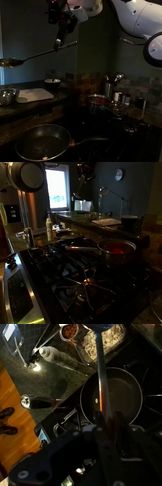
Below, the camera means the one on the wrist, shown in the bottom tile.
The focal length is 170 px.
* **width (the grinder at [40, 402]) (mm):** 50
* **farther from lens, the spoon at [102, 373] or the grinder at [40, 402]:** grinder
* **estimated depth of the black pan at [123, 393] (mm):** 540
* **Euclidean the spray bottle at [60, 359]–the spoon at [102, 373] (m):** 0.447
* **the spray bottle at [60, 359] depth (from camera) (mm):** 577
